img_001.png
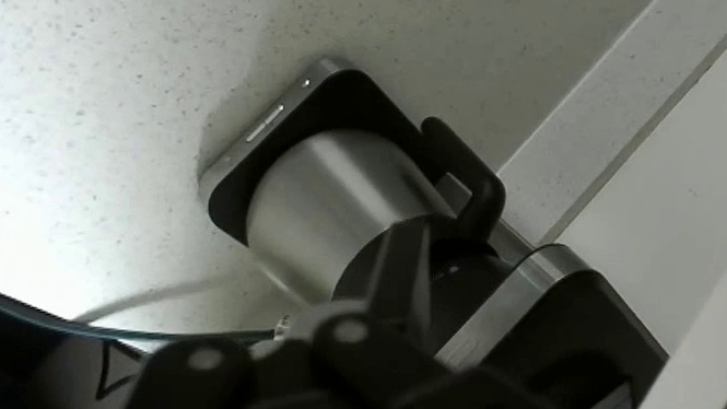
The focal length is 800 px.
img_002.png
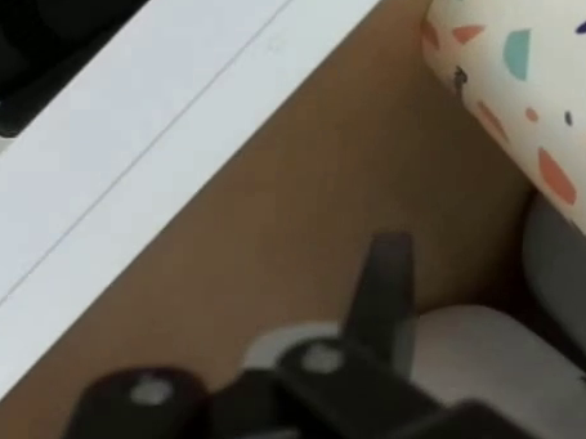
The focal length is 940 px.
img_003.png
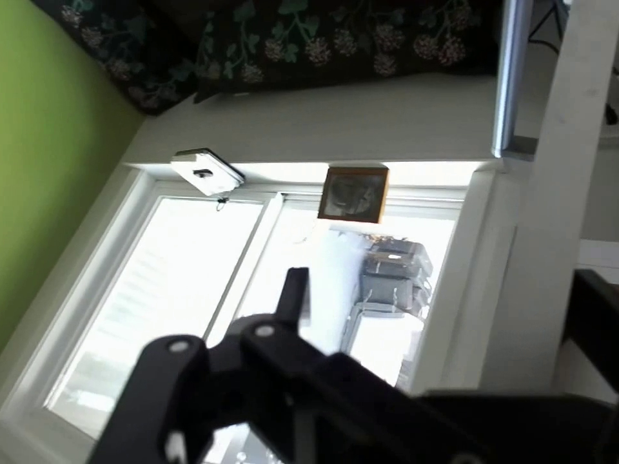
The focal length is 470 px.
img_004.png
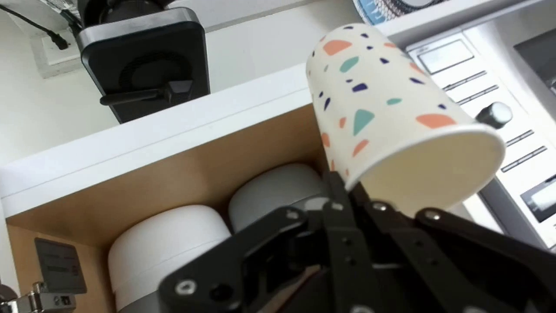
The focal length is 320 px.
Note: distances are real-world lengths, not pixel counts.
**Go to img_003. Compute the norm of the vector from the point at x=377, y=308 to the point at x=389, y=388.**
113.4 cm

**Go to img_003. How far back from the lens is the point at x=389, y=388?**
Estimated at 8.8 cm.

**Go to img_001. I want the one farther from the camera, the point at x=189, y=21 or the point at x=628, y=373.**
I think the point at x=189, y=21.

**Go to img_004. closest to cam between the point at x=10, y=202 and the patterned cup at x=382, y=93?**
The closer one is the patterned cup at x=382, y=93.

